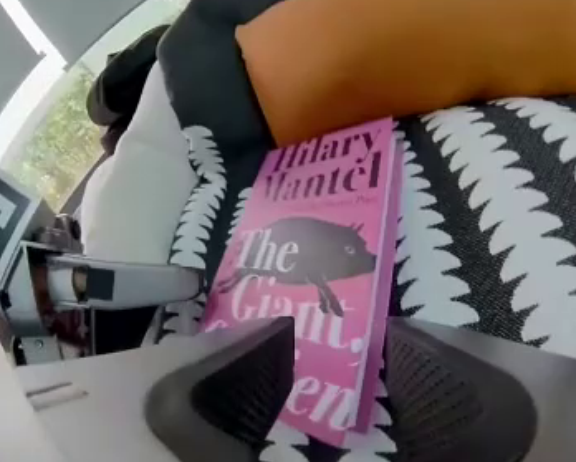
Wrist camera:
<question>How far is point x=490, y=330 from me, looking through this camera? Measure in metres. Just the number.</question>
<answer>0.094</answer>
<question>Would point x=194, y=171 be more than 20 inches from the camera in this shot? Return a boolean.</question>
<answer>false</answer>
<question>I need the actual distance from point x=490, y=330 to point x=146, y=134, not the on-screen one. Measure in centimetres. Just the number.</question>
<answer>44.9</answer>
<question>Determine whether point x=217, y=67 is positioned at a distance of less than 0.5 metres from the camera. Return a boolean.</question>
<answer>true</answer>
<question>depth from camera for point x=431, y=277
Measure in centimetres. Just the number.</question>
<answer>12.9</answer>
